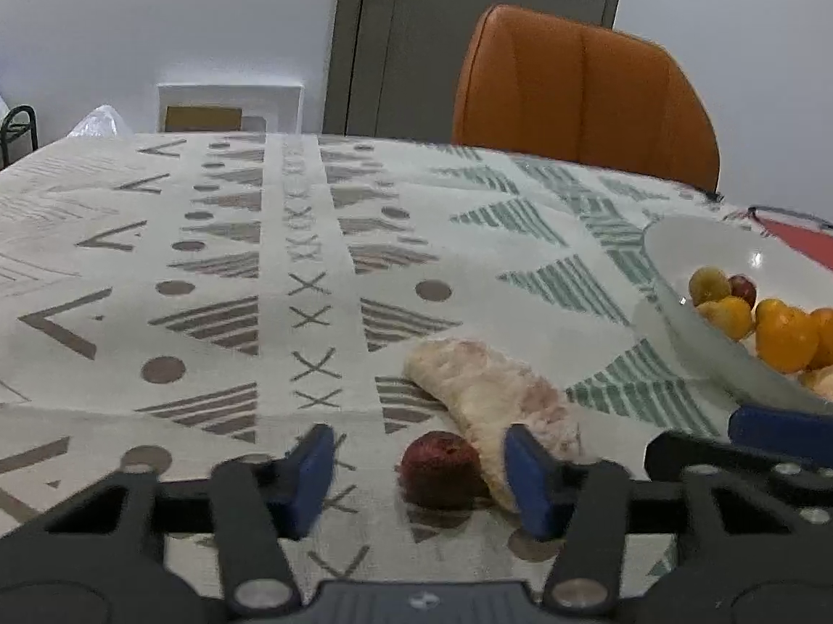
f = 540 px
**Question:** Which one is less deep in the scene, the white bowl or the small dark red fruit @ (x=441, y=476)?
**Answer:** The small dark red fruit

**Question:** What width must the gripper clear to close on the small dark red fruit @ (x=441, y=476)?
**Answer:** 2.5 cm

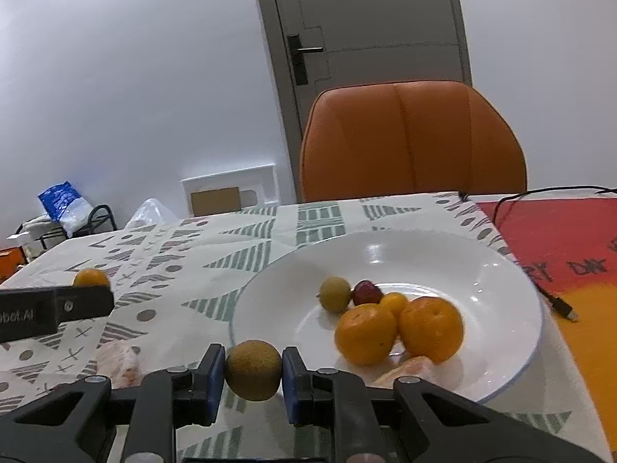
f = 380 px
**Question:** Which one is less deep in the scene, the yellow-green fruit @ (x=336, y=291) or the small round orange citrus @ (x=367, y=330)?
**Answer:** The small round orange citrus

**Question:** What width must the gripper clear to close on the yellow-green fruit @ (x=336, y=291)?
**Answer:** 2.4 cm

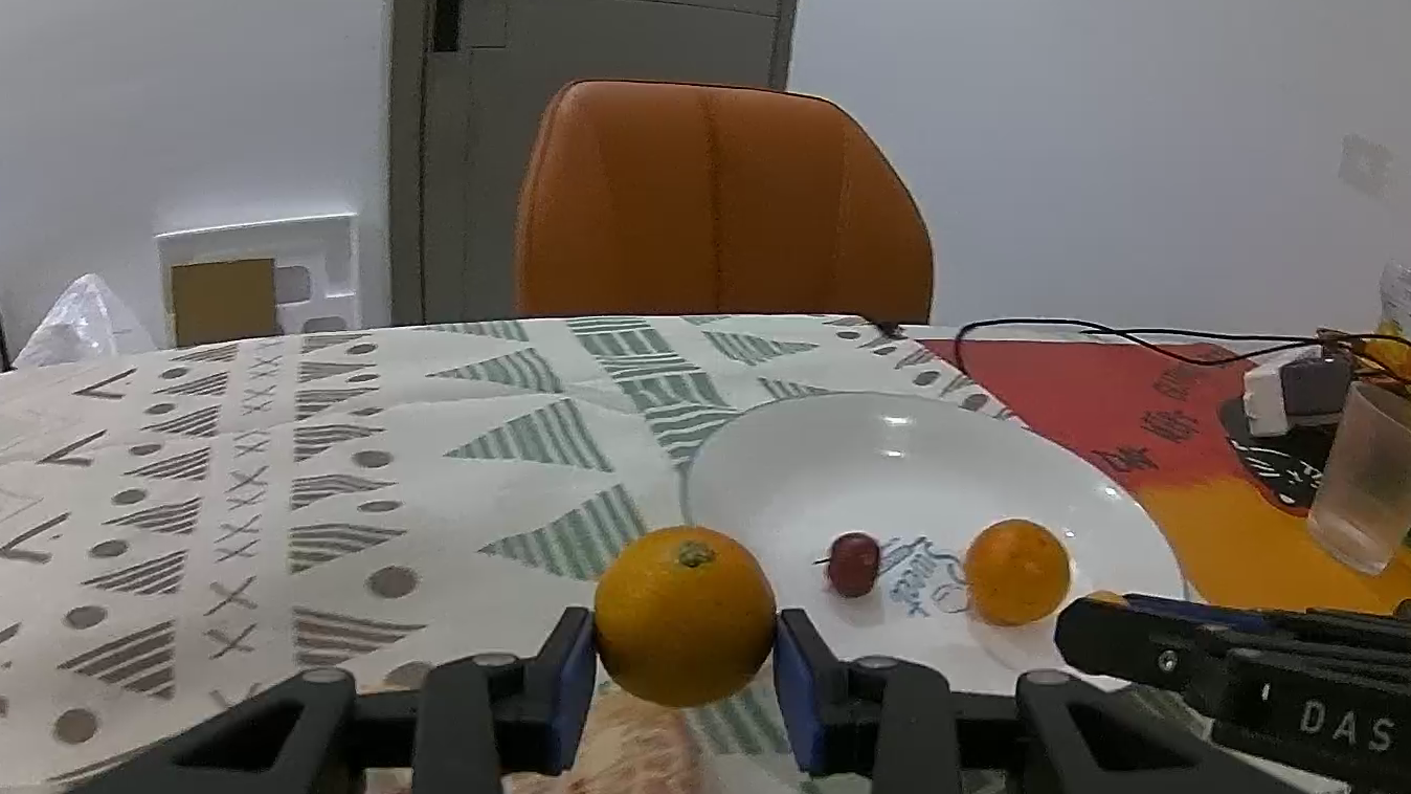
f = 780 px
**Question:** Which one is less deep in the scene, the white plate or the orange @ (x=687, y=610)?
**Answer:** The orange

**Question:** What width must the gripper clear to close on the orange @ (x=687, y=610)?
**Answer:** 3.4 cm

